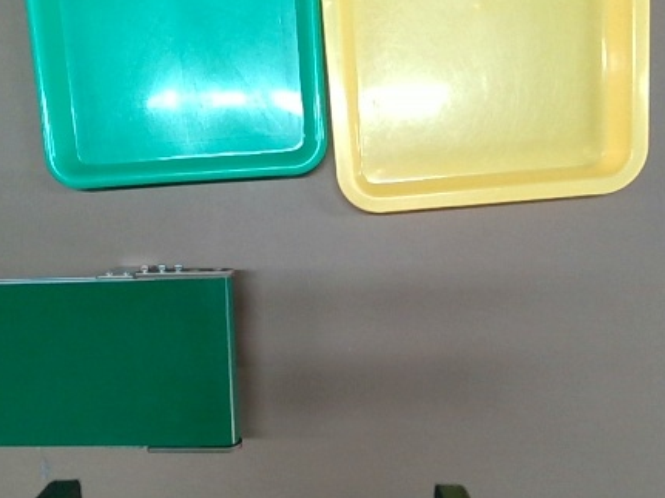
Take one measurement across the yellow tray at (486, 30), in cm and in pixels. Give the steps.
Actual span ≈ 26.6 cm
Edge pixels: (327, 61), (647, 61)
Apparent span = 647 − 327 = 320 px
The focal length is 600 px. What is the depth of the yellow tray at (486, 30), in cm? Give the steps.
Depth = focal length × actual span ÷ apparent span = 600 × 26.6 ÷ 320 = 49.9 cm
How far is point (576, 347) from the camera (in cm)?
55.8
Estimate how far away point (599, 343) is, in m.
0.556
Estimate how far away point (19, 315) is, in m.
0.510
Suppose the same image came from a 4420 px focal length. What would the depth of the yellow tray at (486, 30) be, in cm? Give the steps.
Depth = focal length × actual span ÷ apparent span = 4420 × 26.6 ÷ 320 = 367.4 cm
